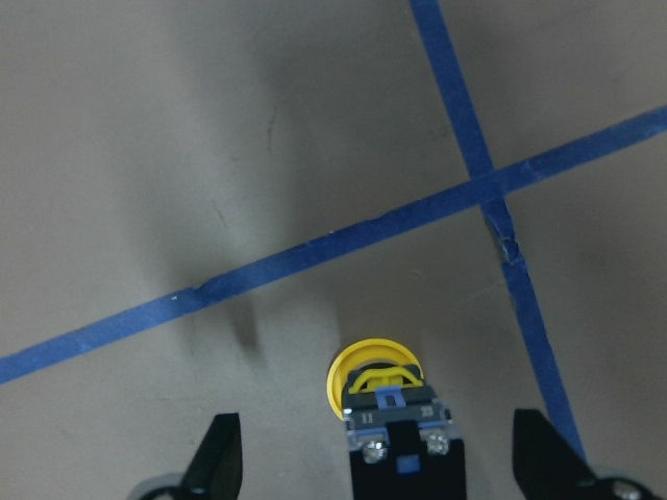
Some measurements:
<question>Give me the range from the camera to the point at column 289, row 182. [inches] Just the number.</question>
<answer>7.3</answer>
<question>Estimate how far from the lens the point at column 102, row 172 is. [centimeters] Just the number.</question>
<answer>18.2</answer>
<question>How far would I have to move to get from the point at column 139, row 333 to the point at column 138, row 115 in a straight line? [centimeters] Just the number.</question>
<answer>8.4</answer>
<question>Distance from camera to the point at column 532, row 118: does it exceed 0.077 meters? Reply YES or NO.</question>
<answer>YES</answer>
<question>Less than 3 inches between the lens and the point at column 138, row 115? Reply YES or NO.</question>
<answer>NO</answer>
